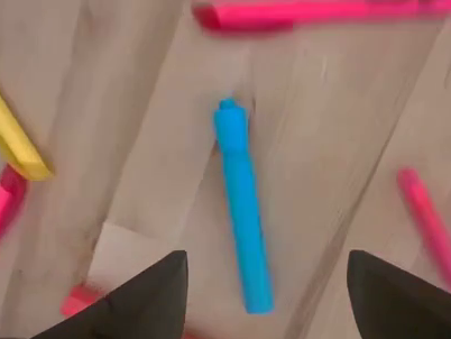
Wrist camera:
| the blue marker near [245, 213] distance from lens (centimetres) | 20 |
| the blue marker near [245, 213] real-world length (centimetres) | 12 |
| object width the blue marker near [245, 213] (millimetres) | 16 |
